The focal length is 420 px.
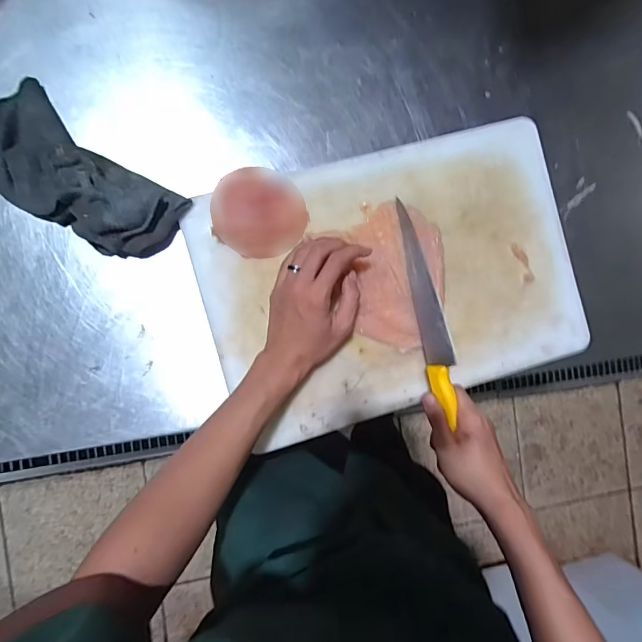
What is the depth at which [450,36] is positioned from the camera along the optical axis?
512mm

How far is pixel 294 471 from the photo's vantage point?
1.510 feet

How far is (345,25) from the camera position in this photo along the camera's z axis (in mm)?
494

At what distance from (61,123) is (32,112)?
1.07 inches

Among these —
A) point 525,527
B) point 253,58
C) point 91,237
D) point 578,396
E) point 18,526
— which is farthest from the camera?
point 578,396

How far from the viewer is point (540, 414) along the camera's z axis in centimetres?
144.6

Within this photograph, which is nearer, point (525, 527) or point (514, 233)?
point (525, 527)

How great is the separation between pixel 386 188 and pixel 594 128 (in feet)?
0.98

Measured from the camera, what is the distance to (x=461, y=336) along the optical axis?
1.670ft

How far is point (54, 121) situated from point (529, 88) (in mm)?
562

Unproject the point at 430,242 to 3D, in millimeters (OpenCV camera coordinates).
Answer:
(129, -92, 495)

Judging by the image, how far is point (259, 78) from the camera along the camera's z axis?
48.7 centimetres

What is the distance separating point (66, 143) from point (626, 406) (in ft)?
5.90

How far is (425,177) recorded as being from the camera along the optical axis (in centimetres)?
49.8

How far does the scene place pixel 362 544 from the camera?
0.34 meters

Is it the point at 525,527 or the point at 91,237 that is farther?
the point at 91,237

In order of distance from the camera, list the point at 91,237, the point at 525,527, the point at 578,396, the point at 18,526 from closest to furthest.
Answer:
1. the point at 525,527
2. the point at 91,237
3. the point at 18,526
4. the point at 578,396

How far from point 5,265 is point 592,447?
1.73 m

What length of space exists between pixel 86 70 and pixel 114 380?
1.119 ft

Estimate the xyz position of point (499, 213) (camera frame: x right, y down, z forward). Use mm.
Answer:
(218, -131, 512)

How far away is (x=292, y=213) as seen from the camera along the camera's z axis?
46.4 cm

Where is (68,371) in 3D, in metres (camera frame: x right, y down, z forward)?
(-0.275, 0.055, 0.457)
